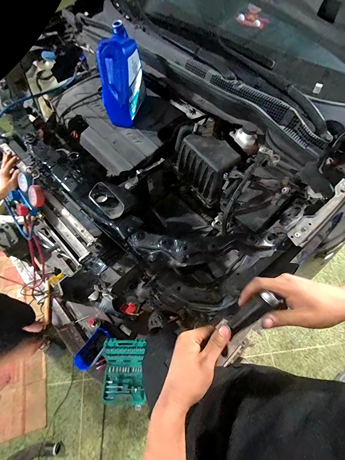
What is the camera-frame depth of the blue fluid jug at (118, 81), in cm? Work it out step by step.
Edge pixels: (113, 22), (130, 127)
Actual size across the view ≈ 40.3 cm
Apparent size = √((130 - 113)² + (127 - 22)²) = 106 px
Focal length ≈ 210 px
Depth = focal length · actual size / apparent size = 210 · 40.3 / 106 = 79.8 cm
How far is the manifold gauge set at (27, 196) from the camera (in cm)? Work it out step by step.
Edge pixels: (10, 192), (40, 210)
Actual size across the view ≈ 12.9 cm
Apparent size = √((40 - 10)² + (210 - 192)²) = 35 px
Depth = focal length · actual size / apparent size = 210 · 12.9 / 35 = 77.4 cm
